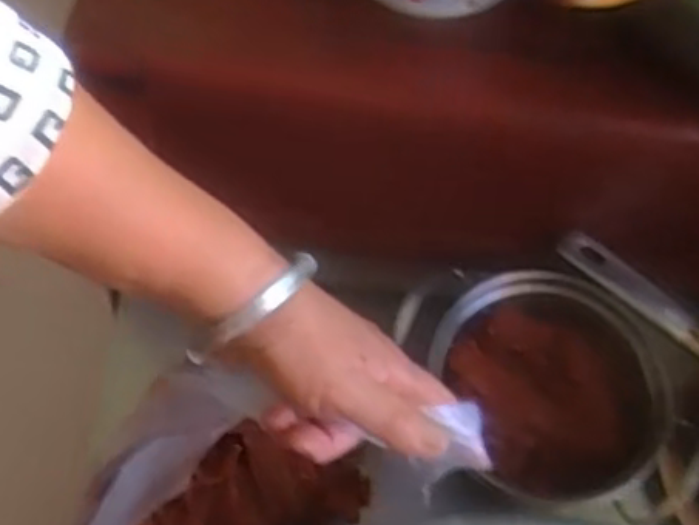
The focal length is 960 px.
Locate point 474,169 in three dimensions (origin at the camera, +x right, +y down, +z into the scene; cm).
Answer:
(7.9, -6.0, 61.7)

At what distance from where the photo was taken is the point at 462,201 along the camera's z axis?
65.6 cm

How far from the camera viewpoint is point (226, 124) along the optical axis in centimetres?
58.1

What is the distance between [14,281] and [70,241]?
0.898 meters

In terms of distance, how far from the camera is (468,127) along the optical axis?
57.9 centimetres

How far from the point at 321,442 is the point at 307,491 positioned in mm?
195

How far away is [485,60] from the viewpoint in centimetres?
56.9

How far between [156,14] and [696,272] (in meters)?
0.452

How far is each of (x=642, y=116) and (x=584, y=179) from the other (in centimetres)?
8.0

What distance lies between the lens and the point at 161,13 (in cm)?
58.5

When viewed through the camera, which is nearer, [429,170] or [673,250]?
[429,170]

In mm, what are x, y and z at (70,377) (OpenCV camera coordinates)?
(-364, 148, 1264)

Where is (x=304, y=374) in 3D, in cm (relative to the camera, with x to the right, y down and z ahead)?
(-2.0, 4.8, 43.1)

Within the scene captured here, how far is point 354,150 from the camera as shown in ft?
1.965

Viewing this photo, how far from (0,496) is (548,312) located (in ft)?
2.727

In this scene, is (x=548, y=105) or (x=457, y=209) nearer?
(x=548, y=105)

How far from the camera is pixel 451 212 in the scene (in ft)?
2.213

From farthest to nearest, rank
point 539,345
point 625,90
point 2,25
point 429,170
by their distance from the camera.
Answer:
point 539,345 > point 429,170 > point 625,90 > point 2,25

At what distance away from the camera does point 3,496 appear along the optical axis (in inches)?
48.81

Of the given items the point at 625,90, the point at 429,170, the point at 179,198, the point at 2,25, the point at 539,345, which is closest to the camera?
the point at 2,25

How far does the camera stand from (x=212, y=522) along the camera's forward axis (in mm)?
653

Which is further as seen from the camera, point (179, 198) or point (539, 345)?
point (539, 345)

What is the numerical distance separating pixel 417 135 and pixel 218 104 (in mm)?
123
